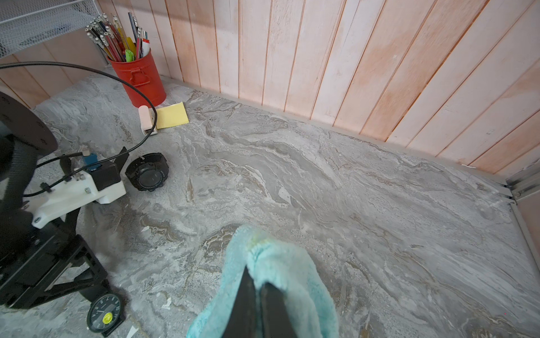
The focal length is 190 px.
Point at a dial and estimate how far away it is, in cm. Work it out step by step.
Location: (105, 308)
Edges: (90, 306), (118, 319)
Size in pixels = √((118 - 90)² + (319 - 306)²) = 31 px
Real size ≈ 4.1 cm
Depth = focal length × real size / size in pixels = 190 × 4.1 / 31 = 25.1 cm
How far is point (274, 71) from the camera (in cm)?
49.0
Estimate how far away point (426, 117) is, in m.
0.416
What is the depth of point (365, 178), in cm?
40.4
